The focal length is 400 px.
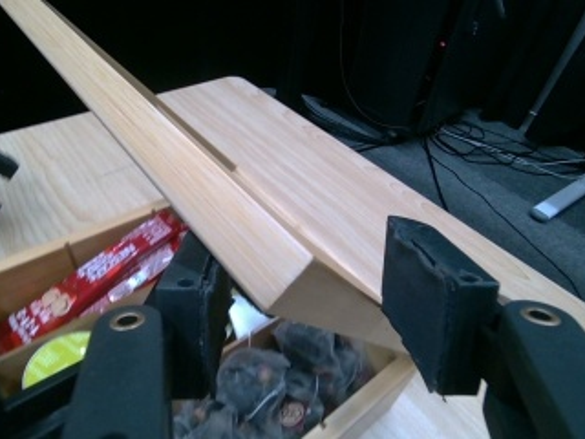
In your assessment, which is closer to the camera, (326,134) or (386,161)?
(326,134)

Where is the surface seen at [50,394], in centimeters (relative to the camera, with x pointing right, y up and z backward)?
(-3.7, -2.7, -5.9)

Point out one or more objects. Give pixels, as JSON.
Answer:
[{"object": "raised lid", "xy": [189, 174]}]

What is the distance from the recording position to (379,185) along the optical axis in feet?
1.66

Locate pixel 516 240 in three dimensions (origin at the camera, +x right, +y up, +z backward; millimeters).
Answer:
(785, -74, -1428)

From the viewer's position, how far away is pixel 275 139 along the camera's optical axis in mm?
555

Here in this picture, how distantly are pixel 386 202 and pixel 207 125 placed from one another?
273mm

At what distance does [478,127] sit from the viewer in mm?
1995

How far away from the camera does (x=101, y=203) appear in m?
0.43

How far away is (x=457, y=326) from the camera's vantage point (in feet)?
0.24

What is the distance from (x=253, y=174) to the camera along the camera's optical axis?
49.5 cm

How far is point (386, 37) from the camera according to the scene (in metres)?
1.47

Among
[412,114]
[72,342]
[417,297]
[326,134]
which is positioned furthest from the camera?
[412,114]

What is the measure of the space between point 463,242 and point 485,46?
153.8 cm

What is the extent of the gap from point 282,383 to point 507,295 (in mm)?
268

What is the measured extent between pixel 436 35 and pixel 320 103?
0.55 meters

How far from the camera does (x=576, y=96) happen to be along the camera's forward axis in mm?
1716

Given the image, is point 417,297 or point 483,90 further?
point 483,90
